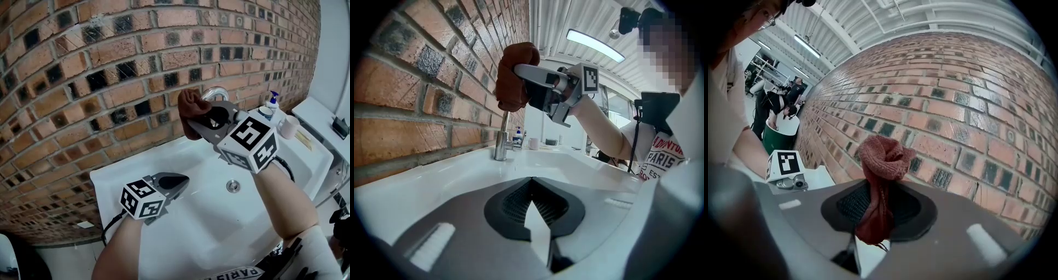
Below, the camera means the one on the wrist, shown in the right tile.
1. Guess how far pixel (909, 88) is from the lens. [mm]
289 mm.
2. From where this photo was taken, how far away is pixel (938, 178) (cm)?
16.3 cm.
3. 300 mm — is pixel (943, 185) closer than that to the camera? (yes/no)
Yes.
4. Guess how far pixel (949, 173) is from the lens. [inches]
6.1 in.
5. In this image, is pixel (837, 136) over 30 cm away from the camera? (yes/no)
Yes.
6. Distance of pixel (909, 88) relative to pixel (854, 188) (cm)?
35.3 cm.
